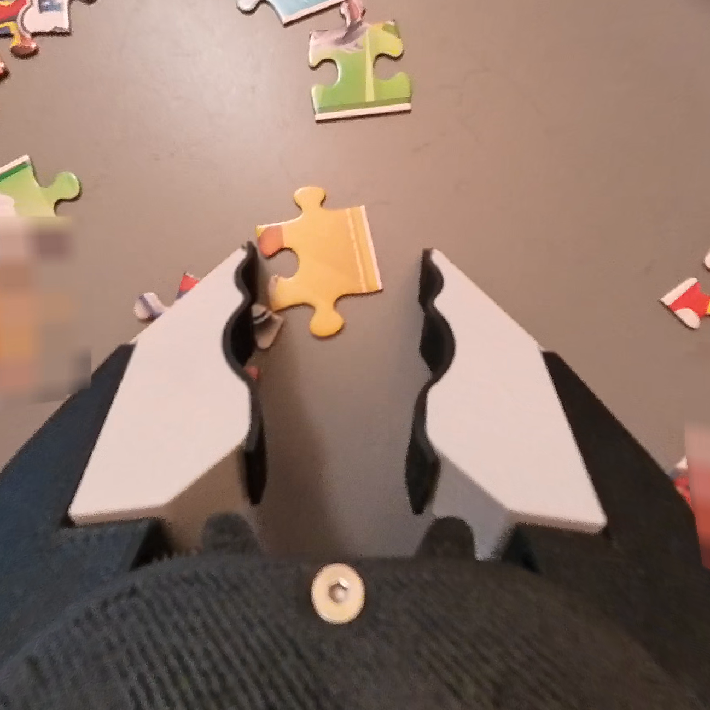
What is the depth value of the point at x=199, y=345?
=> 0.091m.
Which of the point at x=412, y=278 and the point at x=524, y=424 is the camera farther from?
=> The point at x=412, y=278.
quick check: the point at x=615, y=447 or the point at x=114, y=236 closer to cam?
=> The point at x=615, y=447.
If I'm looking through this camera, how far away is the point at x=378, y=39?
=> 0.154m.
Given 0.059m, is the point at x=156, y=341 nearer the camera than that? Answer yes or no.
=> No.
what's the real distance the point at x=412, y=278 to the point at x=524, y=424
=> 0.085m.
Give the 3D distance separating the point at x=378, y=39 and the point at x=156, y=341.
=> 0.144m.
